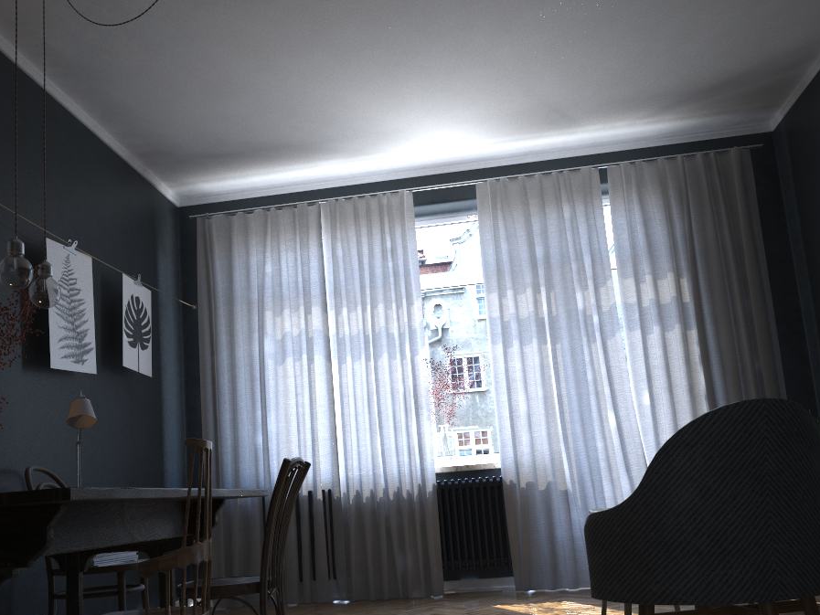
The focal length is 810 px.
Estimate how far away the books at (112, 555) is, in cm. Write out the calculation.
Edge pixels: (93, 557), (138, 554)
True span: about 20.1 cm
Apparent span = sqrt((138 - 93)^2 + (557 - 554)^2) = 45 px
Distance = focal length * true span / apparent span = 810 * 20.1 / 45 = 361.8 cm
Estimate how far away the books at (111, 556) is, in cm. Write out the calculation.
Edge pixels: (90, 557), (138, 557)
True span: about 21.4 cm
Apparent span = 138 - 90 = 48 px
Distance = focal length * true span / apparent span = 810 * 21.4 / 48 = 361.1 cm
